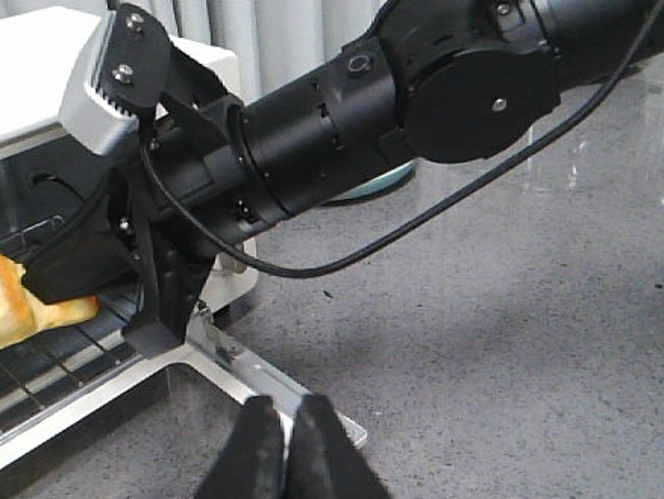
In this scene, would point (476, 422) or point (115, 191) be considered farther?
point (476, 422)

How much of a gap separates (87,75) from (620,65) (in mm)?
193

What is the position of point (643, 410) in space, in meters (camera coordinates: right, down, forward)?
(0.185, 0.096, 0.463)

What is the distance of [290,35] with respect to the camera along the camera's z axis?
90.2cm

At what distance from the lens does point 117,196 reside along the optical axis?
1.063 feet

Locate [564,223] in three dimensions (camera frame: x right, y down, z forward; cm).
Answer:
(19.6, -2.2, 64.7)

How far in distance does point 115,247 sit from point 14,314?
0.244 ft

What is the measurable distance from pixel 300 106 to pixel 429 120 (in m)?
0.05

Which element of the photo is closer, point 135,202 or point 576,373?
point 135,202

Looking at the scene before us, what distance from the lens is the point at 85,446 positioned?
0.45 metres

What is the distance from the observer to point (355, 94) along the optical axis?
290 millimetres

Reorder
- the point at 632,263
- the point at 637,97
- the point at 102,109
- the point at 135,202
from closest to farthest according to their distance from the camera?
the point at 102,109, the point at 135,202, the point at 632,263, the point at 637,97

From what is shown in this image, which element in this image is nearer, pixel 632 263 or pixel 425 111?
pixel 425 111

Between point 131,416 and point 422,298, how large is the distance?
22.9 centimetres

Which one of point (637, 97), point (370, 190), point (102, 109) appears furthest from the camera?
point (637, 97)

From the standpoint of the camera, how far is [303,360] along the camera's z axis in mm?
515

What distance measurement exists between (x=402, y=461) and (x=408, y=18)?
0.842ft

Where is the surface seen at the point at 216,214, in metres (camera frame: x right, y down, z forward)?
(-0.049, -0.015, 0.310)

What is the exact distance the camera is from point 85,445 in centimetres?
45.2

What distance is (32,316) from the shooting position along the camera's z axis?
1.213 ft

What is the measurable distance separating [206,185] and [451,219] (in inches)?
15.62

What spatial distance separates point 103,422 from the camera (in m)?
0.47

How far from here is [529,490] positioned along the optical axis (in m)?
0.42
